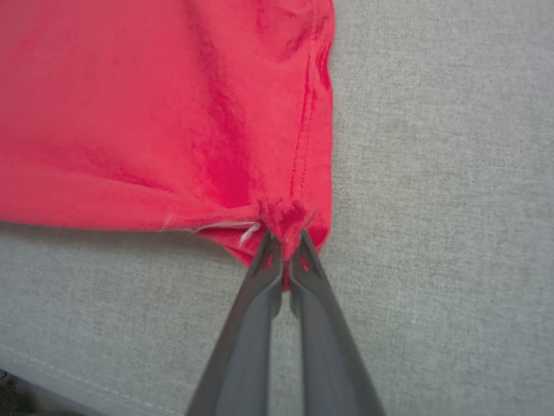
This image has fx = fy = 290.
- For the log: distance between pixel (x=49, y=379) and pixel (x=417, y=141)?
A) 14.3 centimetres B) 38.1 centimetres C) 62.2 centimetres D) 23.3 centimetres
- D)
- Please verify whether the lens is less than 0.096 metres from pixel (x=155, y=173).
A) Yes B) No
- B)
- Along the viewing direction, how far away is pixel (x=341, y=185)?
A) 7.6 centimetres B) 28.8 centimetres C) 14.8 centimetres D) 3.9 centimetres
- C)
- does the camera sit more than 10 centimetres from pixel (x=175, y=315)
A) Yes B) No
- A)
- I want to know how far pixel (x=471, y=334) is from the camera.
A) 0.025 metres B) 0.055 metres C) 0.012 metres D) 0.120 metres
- D)
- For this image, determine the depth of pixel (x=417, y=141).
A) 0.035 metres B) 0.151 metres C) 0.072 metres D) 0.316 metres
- B)
